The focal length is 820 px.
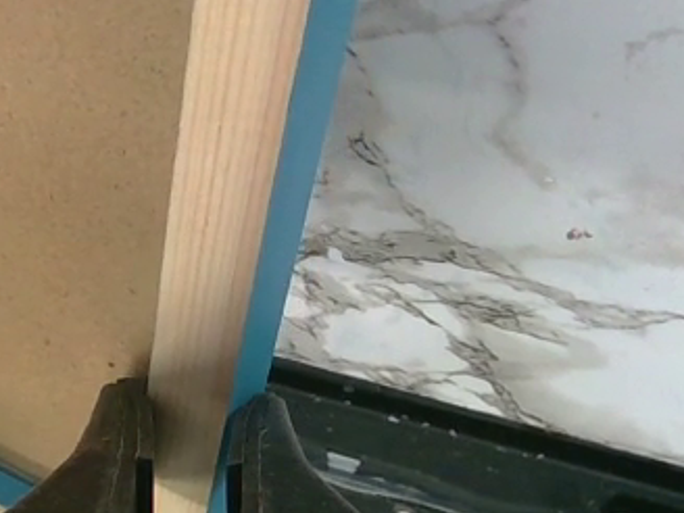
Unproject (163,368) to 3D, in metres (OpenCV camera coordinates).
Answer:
(-0.029, 0.018, 0.130)

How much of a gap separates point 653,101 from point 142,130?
0.484 ft

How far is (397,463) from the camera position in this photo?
39.2cm

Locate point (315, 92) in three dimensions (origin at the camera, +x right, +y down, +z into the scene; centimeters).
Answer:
(-0.4, -2.2, 11.1)

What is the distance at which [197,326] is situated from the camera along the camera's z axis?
0.124 meters

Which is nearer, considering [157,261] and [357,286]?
[157,261]

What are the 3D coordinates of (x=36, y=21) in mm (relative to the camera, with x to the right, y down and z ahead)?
(-49, -38, 128)

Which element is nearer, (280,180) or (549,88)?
(280,180)

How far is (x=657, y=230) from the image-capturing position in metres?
0.252

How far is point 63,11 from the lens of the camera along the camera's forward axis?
125mm

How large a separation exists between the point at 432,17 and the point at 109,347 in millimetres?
128

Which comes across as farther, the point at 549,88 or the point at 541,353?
the point at 541,353

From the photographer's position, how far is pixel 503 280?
0.284 metres

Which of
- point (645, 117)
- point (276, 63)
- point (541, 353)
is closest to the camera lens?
point (276, 63)

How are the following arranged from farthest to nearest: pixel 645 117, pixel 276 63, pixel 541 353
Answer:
pixel 541 353
pixel 645 117
pixel 276 63

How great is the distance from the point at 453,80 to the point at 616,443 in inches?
6.85

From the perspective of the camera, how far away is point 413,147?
0.832ft

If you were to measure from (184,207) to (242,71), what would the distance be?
23 mm

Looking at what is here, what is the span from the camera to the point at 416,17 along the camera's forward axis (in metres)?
0.223

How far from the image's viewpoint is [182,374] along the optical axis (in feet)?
0.422

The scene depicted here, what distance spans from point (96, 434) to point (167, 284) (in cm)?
2.5

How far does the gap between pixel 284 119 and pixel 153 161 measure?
3.1 centimetres

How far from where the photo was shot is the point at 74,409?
0.156m
